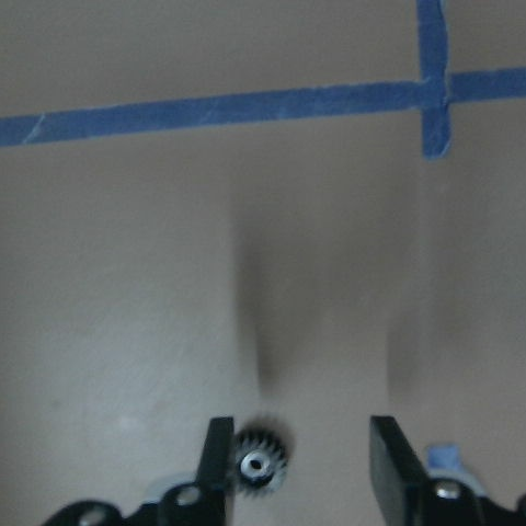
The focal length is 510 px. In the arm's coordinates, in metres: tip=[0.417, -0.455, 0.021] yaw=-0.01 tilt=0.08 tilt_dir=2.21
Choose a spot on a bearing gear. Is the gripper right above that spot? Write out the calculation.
Bearing gear: pixel (260, 466)
Spot straight below the gripper: (301, 422)
Offset right in the image ~ -0.016 m
Offset up in the image ~ -0.016 m
Image right, in the arm's axes = (cos(yaw), sin(yaw)) = (cos(-0.01), sin(-0.01)) = (1.000, -0.010)
Image up, in the arm's axes = (-sin(yaw), cos(yaw)) = (0.010, 1.000)
Move = offset right * image right + offset up * image up = -0.016 * (1.000, -0.010) + (-0.016) * (0.010, 1.000) = (-0.016, -0.016) m
Target = tip + move = (0.417, -0.455) + (-0.016, -0.016) = (0.401, -0.471) m
Length of the move = sqrt((-0.016)**2 + (-0.016)**2) = 0.023 m
Lined up (within 0.02 m)? 0.023 >= 0.02, so no
